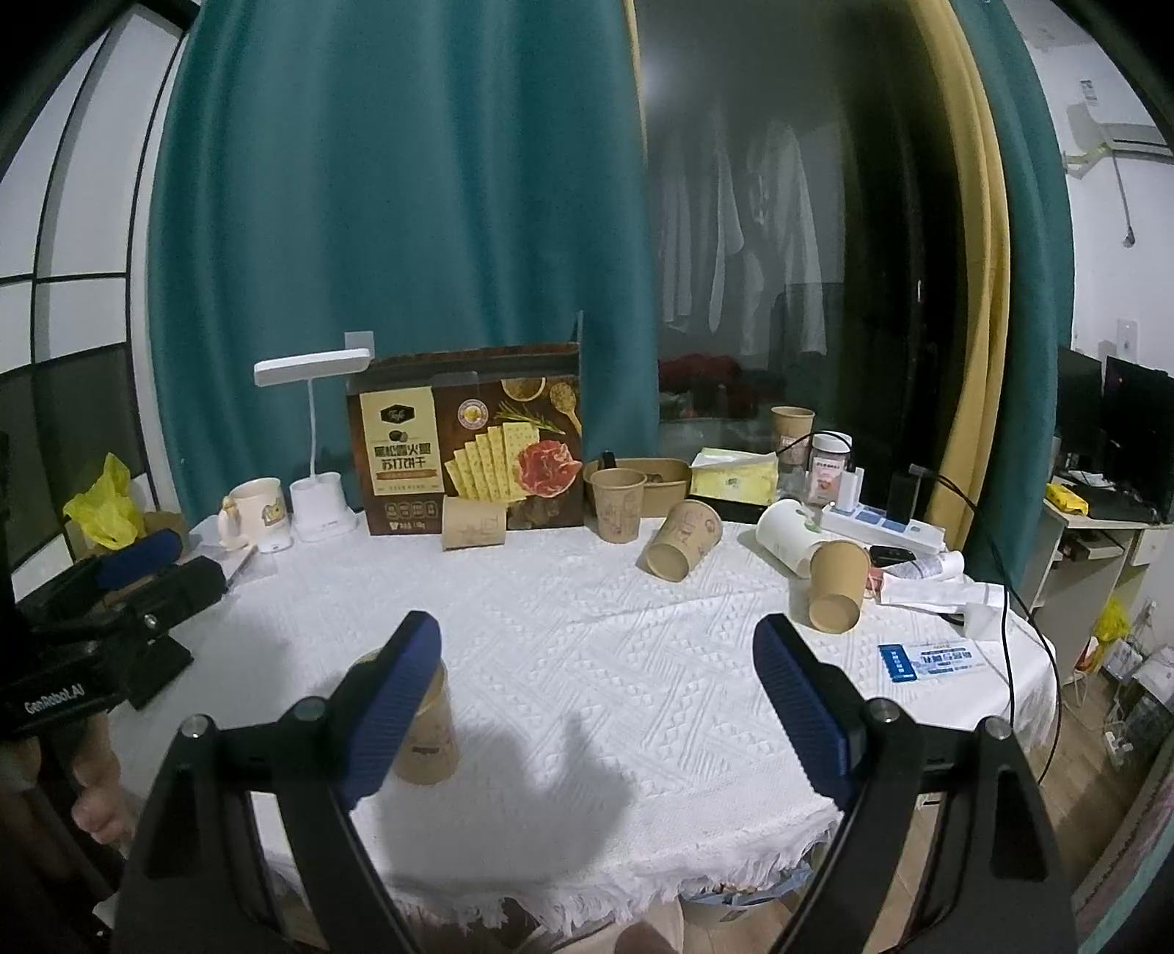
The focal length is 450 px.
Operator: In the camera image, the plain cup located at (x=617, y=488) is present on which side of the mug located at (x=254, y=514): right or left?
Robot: right
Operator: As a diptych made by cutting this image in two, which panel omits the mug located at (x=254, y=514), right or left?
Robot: right
